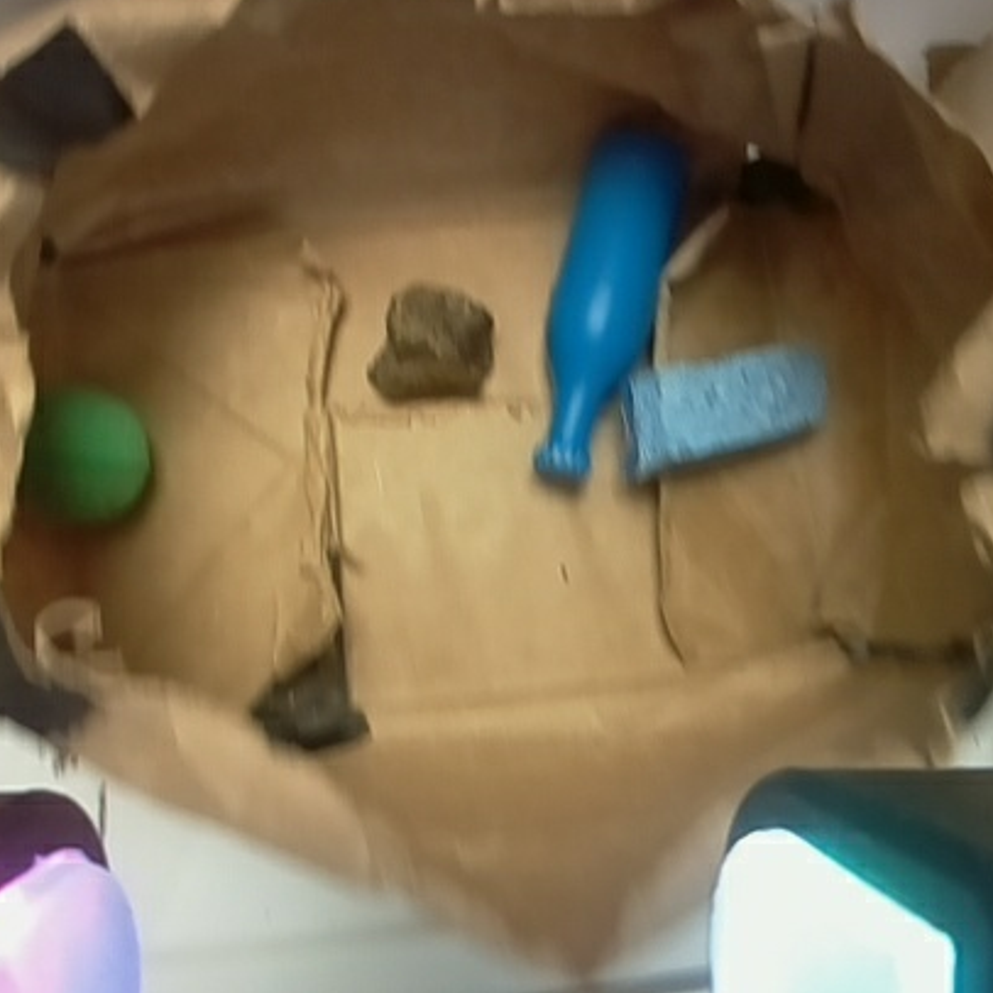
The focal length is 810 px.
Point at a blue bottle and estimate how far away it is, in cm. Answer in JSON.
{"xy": [600, 282], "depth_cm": 24.1}
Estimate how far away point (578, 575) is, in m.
0.259
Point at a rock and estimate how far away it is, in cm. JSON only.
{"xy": [434, 343], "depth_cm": 23.9}
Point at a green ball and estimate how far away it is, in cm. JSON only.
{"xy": [89, 456], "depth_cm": 23.4}
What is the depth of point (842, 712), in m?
0.208
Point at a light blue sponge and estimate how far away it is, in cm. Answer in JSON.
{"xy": [725, 412], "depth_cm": 23.7}
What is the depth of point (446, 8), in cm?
19.7
